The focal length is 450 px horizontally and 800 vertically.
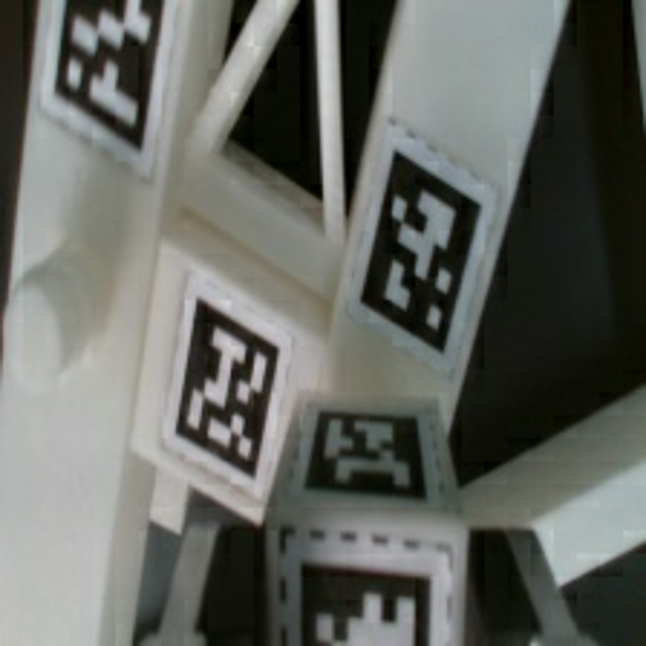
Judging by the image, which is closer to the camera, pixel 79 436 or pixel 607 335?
pixel 79 436

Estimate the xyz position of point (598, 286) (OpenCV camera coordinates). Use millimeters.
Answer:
(116, -7, 196)

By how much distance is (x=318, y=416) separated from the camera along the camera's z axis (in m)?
0.08

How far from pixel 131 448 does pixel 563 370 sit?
0.18 meters

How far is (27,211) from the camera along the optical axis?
0.10 meters

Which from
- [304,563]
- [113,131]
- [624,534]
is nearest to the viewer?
[304,563]

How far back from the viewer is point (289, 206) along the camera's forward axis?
114 millimetres

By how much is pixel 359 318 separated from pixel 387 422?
0.03m

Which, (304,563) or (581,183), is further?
(581,183)

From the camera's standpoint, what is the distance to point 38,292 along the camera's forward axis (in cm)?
9.2

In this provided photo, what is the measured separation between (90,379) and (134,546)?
0.124 ft

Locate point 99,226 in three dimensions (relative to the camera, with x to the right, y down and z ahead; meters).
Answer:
(-0.052, -0.012, 0.104)

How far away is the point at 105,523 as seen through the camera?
11.5 centimetres

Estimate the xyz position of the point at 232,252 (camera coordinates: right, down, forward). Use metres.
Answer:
(-0.023, -0.009, 0.109)

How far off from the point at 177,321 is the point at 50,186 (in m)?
0.03

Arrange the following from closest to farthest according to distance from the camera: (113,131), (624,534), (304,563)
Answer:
(304,563) < (113,131) < (624,534)

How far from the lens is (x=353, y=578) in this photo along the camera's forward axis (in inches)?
2.62

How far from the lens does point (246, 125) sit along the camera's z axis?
0.636 feet

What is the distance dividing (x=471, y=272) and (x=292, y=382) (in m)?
0.04

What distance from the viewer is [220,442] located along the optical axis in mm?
112

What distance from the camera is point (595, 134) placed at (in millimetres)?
187

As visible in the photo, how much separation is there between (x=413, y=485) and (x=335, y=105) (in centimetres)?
5.9

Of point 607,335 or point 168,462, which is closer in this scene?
point 168,462
